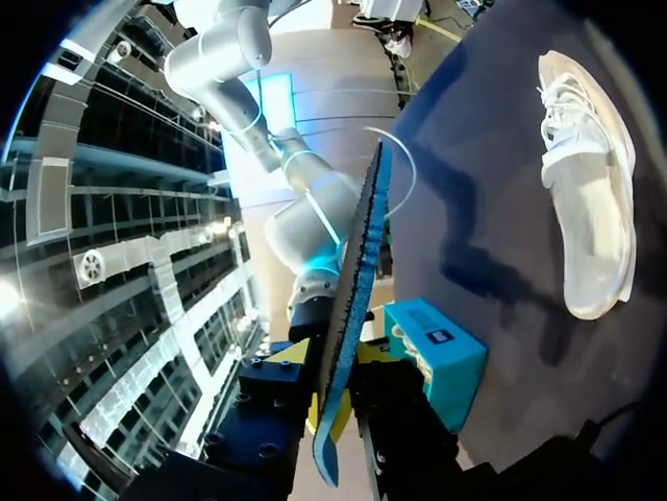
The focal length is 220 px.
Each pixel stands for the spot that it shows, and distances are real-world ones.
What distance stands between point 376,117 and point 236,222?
5.858 metres

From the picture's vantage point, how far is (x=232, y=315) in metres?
6.601

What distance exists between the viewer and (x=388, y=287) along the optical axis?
2539 millimetres

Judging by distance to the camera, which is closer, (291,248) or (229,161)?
(291,248)

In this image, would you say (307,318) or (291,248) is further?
(291,248)

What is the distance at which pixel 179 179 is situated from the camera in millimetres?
4605

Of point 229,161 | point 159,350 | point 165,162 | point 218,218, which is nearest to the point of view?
point 229,161

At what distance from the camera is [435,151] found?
1.594 feet

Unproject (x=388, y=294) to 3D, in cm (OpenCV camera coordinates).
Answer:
(68.1, 47.2, 256.9)

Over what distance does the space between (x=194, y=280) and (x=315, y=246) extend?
6135mm

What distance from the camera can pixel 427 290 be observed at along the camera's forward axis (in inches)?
25.51

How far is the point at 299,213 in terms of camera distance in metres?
0.331

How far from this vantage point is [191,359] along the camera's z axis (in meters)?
4.071

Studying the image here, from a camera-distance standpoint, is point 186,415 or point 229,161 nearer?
point 229,161

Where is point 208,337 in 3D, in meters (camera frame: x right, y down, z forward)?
(-3.476, 2.322, 5.253)

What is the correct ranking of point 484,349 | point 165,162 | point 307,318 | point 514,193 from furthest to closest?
point 165,162, point 484,349, point 514,193, point 307,318

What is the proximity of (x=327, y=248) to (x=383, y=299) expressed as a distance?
2.382m

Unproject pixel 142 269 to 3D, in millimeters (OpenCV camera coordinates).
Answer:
(-4133, 309, 3489)

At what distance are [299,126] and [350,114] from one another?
51.9 cm

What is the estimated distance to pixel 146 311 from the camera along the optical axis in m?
3.435

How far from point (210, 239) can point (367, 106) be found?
5.546 meters

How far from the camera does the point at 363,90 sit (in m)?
1.756

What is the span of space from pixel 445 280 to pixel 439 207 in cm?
19.5
